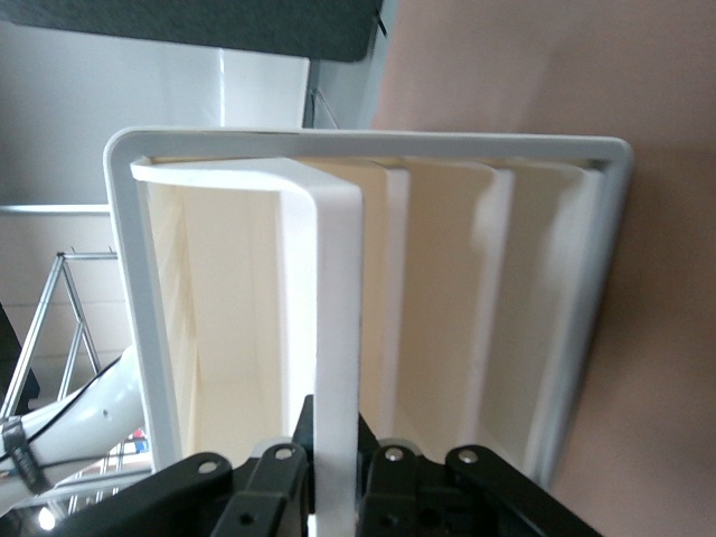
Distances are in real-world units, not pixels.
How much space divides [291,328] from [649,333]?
22.3 centimetres

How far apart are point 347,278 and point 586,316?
0.255 metres

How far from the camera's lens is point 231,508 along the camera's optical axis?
0.293 feet

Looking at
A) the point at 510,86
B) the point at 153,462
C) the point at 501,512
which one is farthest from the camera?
the point at 510,86

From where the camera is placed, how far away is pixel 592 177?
27.3 cm

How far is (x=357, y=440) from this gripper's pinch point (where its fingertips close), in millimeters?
44

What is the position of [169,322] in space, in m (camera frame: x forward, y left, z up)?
(0.218, 0.097, -0.025)

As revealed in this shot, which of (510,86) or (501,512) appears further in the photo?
(510,86)

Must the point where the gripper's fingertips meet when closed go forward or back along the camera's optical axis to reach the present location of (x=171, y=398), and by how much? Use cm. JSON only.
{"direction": "forward", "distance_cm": 5.5}

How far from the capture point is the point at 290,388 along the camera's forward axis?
12.08 inches

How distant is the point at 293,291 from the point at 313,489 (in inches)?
5.10

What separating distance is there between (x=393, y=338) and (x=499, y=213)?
0.324ft

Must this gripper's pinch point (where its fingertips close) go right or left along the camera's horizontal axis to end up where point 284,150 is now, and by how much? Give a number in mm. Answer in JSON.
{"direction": "left", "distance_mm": 26}

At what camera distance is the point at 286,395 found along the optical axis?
314 mm

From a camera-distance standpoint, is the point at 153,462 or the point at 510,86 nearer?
the point at 153,462

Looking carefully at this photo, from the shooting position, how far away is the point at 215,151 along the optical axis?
0.193m

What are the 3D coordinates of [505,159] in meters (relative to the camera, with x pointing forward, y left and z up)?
(0.253, -0.084, 0.067)

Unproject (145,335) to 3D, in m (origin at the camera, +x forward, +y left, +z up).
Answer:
(0.204, 0.102, -0.029)

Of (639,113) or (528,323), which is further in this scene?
(528,323)

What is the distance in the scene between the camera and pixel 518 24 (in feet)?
1.215

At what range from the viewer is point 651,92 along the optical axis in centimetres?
26.3

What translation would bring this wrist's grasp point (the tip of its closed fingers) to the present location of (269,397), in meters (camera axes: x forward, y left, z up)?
(0.181, 0.063, -0.037)

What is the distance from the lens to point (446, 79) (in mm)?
485

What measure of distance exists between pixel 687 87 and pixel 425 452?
31.0cm

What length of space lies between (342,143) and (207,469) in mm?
156

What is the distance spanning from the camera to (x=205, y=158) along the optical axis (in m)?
0.193

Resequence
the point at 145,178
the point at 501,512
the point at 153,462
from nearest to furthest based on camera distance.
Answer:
the point at 501,512 < the point at 145,178 < the point at 153,462
